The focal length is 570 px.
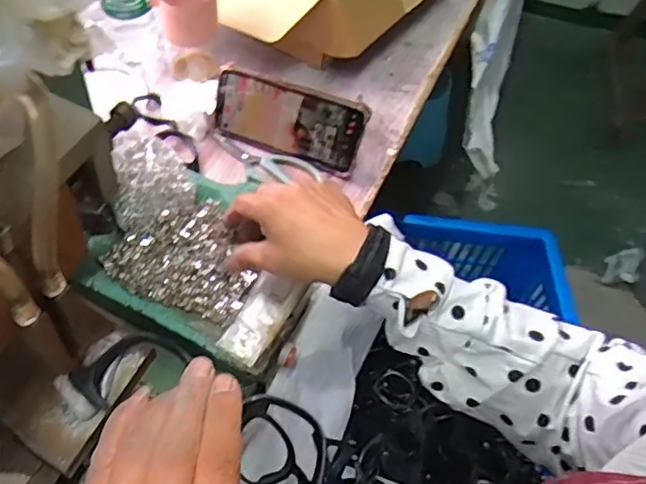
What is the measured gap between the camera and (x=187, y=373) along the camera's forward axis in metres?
0.270

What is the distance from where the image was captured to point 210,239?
0.495 meters

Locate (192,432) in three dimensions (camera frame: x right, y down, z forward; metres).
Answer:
(-0.058, 0.084, 0.246)

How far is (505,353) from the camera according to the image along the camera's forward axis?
0.405 metres

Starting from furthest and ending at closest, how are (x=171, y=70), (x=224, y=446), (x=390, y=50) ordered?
(x=390, y=50) > (x=171, y=70) > (x=224, y=446)

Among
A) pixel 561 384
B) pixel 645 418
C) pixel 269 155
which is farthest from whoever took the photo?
pixel 269 155

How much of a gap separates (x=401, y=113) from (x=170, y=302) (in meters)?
0.389

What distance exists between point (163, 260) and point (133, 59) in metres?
0.377

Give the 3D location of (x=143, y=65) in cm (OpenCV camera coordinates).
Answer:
(-23.4, -23.3, 72.1)

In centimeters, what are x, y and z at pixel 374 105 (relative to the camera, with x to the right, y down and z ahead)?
(5.5, -16.4, 72.2)

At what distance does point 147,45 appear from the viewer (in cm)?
70.9

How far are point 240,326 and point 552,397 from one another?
212 mm

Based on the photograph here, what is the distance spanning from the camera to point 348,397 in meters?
0.562

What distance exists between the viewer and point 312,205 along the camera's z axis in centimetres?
42.2

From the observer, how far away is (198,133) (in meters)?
0.646

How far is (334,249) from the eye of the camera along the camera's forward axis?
1.331 feet

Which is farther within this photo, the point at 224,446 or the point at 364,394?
the point at 364,394

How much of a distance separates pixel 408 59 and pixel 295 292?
43.2 centimetres

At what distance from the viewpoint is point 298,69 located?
2.421ft

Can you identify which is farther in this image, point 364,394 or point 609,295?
point 609,295

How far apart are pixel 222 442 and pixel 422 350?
0.220m

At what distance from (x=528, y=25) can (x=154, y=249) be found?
2.206 metres

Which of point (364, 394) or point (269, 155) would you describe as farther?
point (364, 394)
